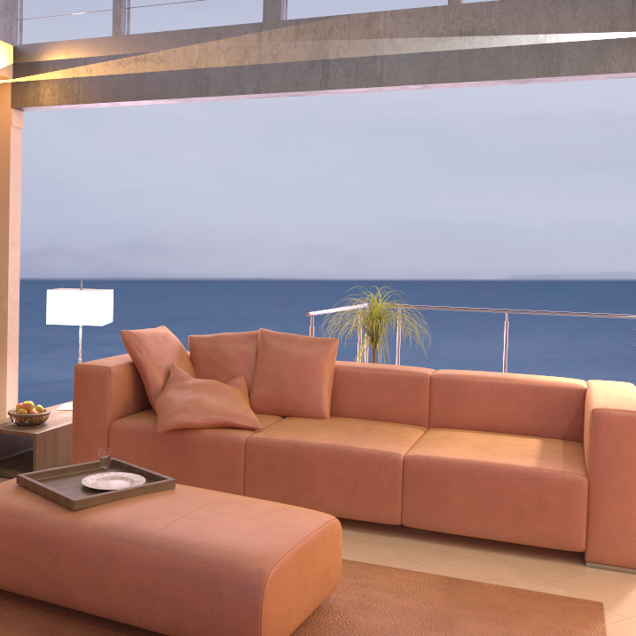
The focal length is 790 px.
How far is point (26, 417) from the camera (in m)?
4.413
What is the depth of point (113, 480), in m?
2.963
